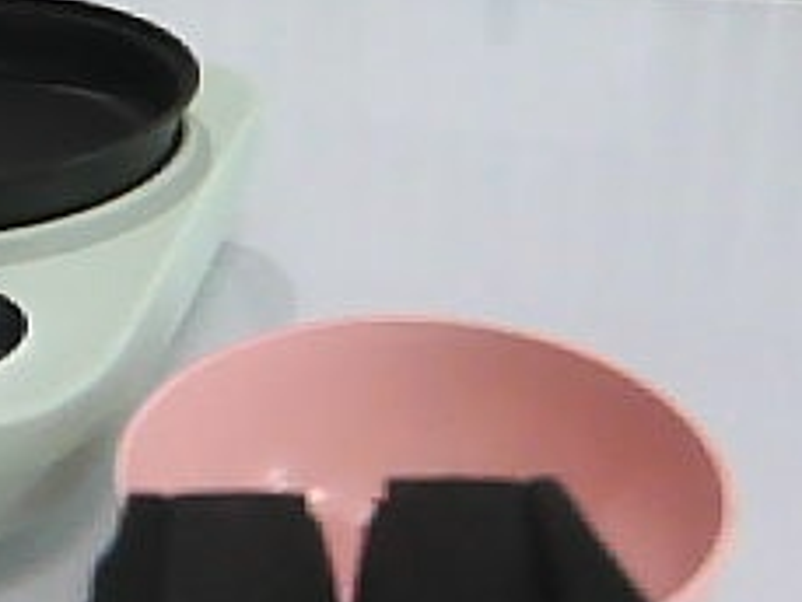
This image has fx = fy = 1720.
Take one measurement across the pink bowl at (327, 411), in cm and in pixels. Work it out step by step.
Real span ≈ 13.1 cm
Opposite edges: (122, 435), (729, 486)
Span in the image = √((729 - 122)² + (486 - 435)²) = 609 px
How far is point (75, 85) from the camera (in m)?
0.583
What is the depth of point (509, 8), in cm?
86.7
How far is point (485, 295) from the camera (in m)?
0.576
